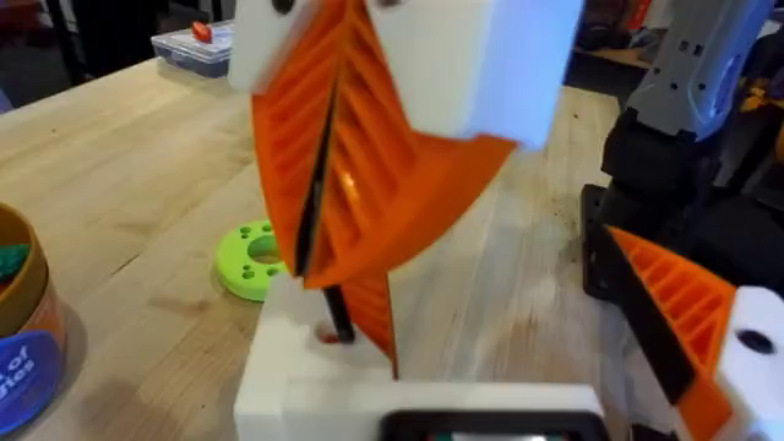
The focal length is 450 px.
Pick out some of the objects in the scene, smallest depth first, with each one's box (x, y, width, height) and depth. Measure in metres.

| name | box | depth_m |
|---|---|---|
| small red object | [315, 323, 24, 21] | 0.126 |
| green plastic ring | [216, 221, 71, 80] | 0.370 |
| clear plastic case | [151, 21, 83, 57] | 0.705 |
| small red object | [191, 21, 21, 22] | 0.734 |

